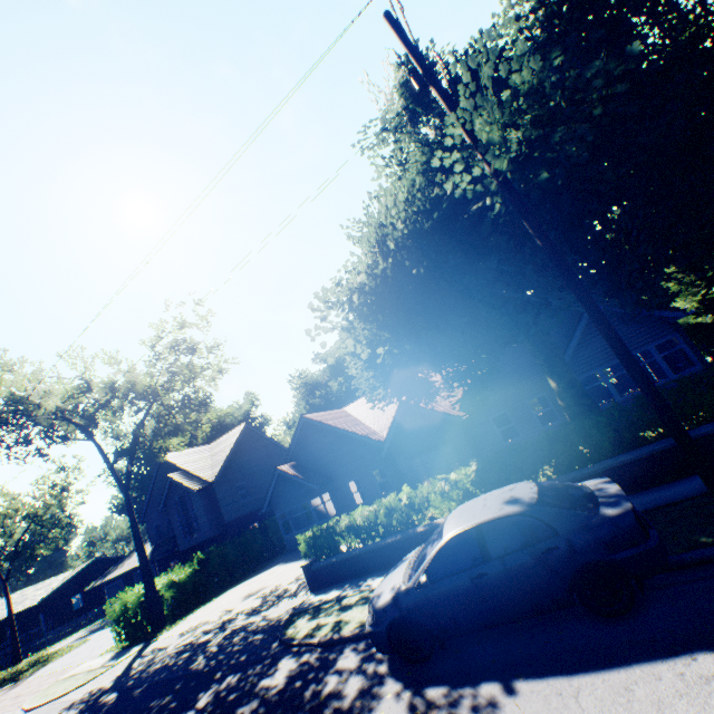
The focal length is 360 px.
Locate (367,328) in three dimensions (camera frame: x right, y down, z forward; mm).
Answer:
(312, -837, 10508)

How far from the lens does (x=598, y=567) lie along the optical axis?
15.8ft

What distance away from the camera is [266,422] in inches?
2817

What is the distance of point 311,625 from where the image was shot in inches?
356

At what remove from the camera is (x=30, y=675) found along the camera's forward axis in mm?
23047

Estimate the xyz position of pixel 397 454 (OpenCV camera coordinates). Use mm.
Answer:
(2317, 5554, 20312)

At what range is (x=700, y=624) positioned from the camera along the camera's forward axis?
404 cm

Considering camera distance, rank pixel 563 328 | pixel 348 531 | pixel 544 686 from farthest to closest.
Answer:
pixel 563 328
pixel 348 531
pixel 544 686

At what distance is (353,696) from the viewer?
18.5 ft

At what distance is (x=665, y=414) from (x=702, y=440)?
3321mm

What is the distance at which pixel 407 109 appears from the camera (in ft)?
36.4

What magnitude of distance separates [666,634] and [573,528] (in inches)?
51.7

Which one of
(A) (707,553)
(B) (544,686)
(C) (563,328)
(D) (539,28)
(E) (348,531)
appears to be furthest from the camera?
(C) (563,328)

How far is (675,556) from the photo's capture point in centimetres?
520

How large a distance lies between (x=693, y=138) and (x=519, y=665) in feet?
30.8

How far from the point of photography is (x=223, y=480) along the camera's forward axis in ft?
98.1

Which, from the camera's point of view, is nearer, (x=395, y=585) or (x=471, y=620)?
(x=471, y=620)

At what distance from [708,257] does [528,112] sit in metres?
6.22

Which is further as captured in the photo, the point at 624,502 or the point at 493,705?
the point at 624,502

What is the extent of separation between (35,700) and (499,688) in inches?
841

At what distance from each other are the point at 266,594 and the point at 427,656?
39.3 ft

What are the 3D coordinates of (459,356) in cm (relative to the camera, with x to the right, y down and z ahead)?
(340, -2, 1188)

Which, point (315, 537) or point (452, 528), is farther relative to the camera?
point (315, 537)
